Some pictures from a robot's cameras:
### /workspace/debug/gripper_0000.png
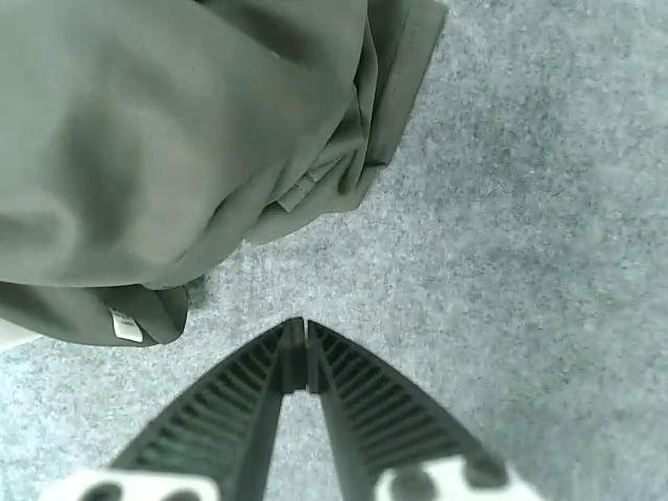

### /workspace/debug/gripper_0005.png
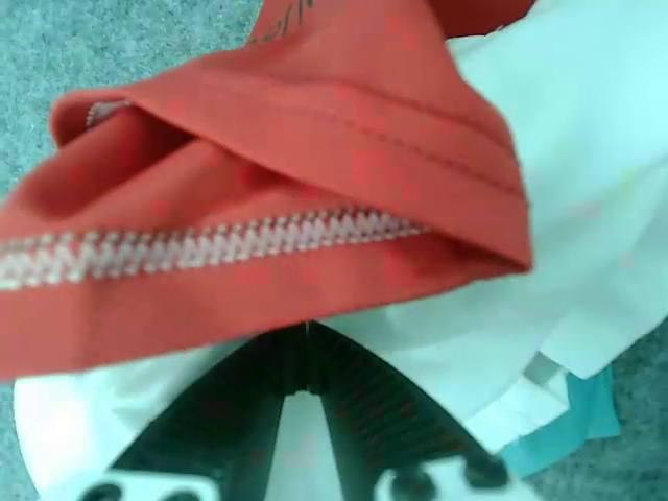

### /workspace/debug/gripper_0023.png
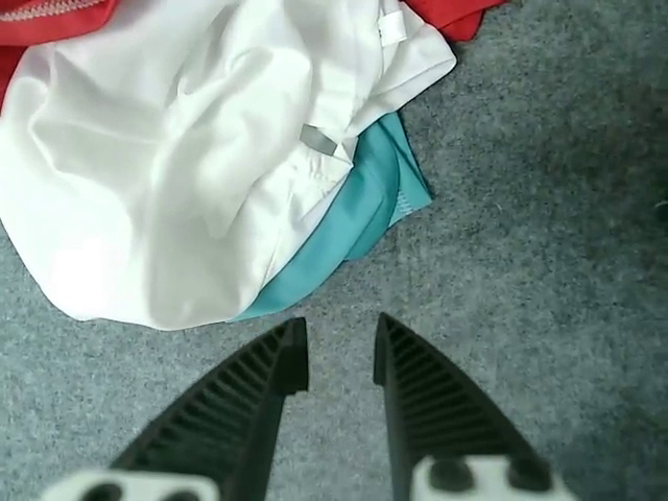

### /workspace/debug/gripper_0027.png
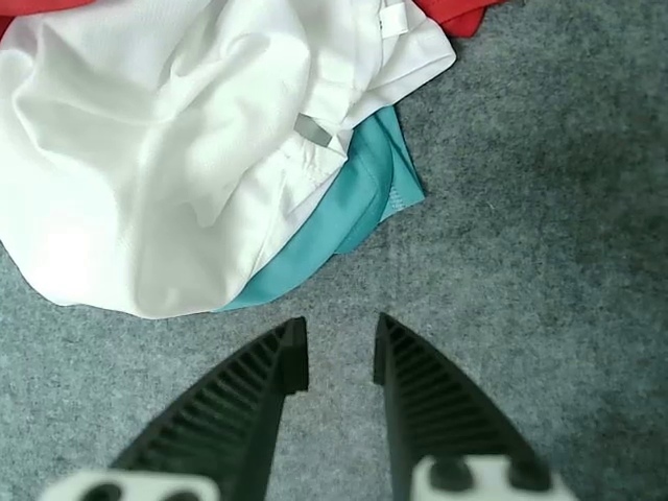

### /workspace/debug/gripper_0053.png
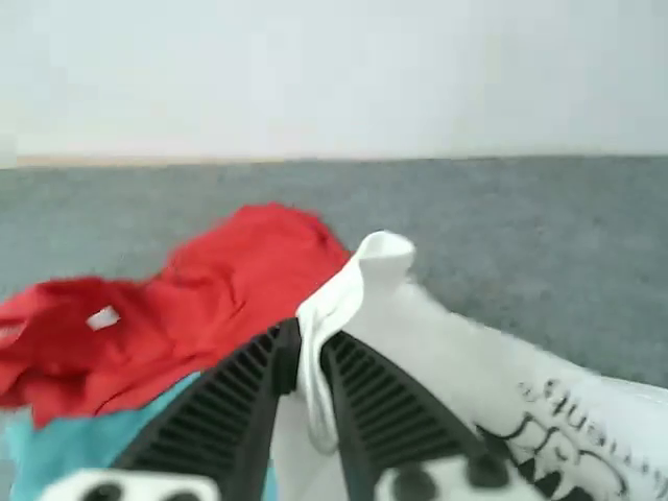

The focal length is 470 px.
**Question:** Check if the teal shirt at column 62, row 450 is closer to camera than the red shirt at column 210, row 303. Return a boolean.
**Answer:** true

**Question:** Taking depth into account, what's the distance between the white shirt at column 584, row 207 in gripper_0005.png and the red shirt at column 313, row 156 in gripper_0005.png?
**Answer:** approx. 7.3 cm

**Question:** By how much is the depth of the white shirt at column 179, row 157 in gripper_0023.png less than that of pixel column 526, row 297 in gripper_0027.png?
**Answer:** 3.8 cm

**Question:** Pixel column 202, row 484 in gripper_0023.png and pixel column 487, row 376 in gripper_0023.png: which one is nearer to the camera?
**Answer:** pixel column 202, row 484 in gripper_0023.png

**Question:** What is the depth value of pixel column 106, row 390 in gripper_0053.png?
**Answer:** approx. 32.9 cm

